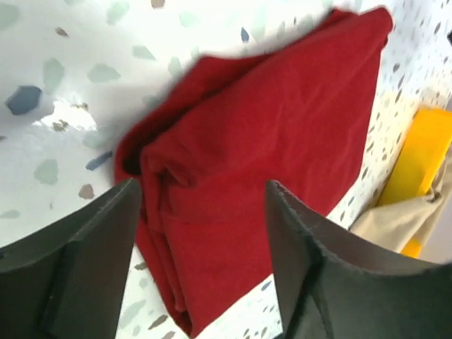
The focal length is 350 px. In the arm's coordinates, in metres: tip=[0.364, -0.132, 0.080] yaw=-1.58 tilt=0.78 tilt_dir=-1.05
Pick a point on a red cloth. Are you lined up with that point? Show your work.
Red cloth: pixel (281, 116)
Spot straight below the gripper: (122, 127)
Error right in the picture ~ 0.103 m
Error up in the picture ~ -0.013 m (measured in the arm's xy plane; from this camera angle, the point appears above the landing spot)
Picture right, in the arm's axes = (cos(yaw), sin(yaw)) = (cos(-1.58), sin(-1.58)) = (-0.009, -1.000)
Picture up, in the arm's axes = (-sin(yaw), cos(yaw)) = (1.000, -0.009)
Move = error right * picture right + error up * picture up = 0.103 * (-0.009, -1.000) + (-0.013) * (1.000, -0.009) = (-0.014, -0.103) m
Goal = tip + move = (0.364, -0.132) + (-0.014, -0.103) = (0.350, -0.235) m
Distance to move = sqrt((-0.014)**2 + (-0.103)**2) = 0.104 m
Lined up (within 0.02 m)? 0.104 >= 0.02, so no
